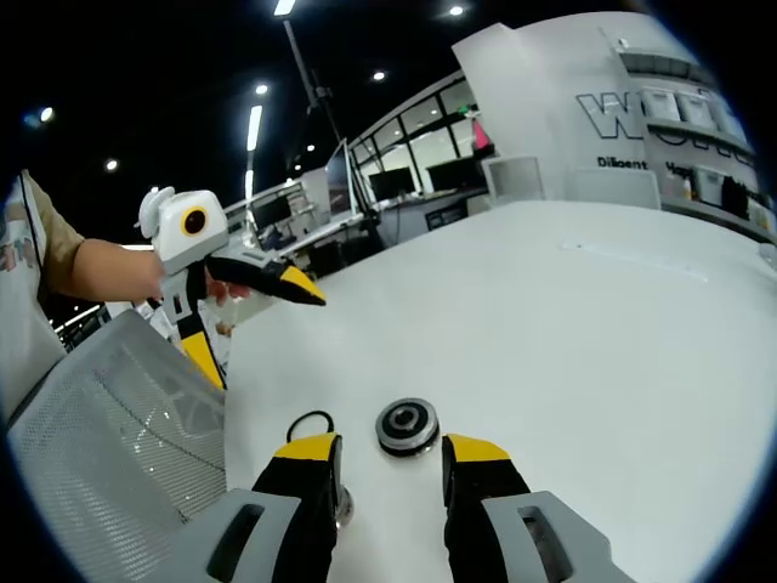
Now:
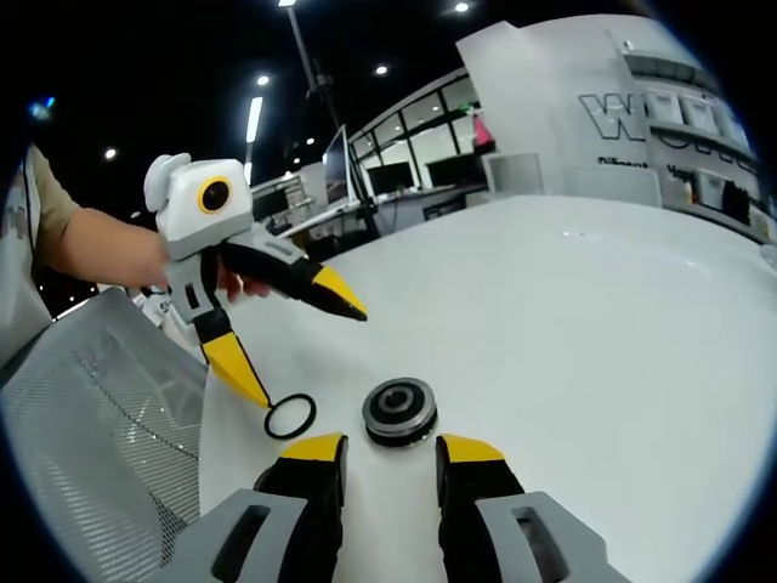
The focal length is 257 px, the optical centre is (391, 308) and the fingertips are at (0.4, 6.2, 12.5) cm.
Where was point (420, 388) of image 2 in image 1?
[424, 407]
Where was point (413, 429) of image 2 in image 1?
[419, 443]
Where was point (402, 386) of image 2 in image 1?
[409, 406]
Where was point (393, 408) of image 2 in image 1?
[402, 425]
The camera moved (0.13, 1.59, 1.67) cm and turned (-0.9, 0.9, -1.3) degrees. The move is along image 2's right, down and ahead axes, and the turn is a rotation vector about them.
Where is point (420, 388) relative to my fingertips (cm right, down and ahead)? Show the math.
In image 1: (424, 407)
Lens distortion: too large to triangulate
Depth ≈ 14.1 cm
Right of the camera ≈ 1.7 cm
Down from the camera ≈ 4.5 cm
Offset = (right, down, depth) - fingertips = (1.7, 4.5, 14.1) - (0.4, 6.2, 12.5) = (1.3, -1.7, 1.6) cm
Would closing now pinch that exact spot? no
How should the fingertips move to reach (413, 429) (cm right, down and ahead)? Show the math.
In image 1: (419, 443)
Lens distortion: small
With the camera's turn undone = (419, 443) rotated by (0.9, -0.9, 1.3) degrees = (412, 438)
Parallax in y = 438 - 429 = 9 px, too small to triangulate
Depth ≈ 12.1 cm
Right of the camera ≈ 1.1 cm
Down from the camera ≈ 6.2 cm
Offset = (right, down, depth) - fingertips = (1.1, 6.2, 12.1) - (0.4, 6.2, 12.5) = (0.7, 0.0, -0.4) cm
Would closing now pinch that exact spot? yes
